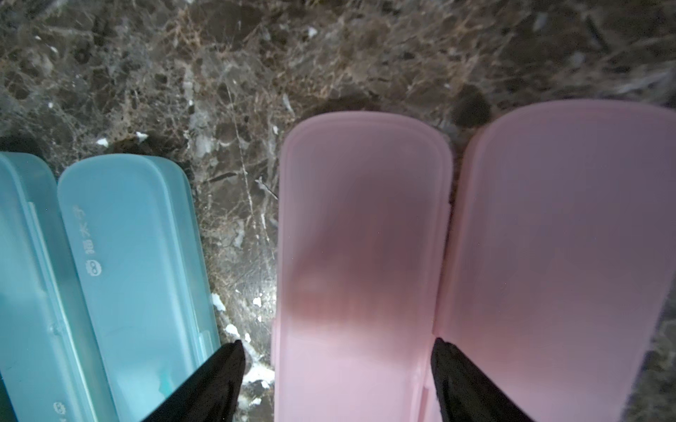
how much up/down does the arm need to go, in the gripper's own frame, to face the outermost pink case located at column 559, row 262 straight on -> up by 0.9 inches
The outermost pink case located at column 559, row 262 - right of the hand or not? (yes/no) -> yes
What is the depth gap between the gripper fingertips and the outermost pink case located at column 559, row 262, along the approach direction only? -> 0.9 inches
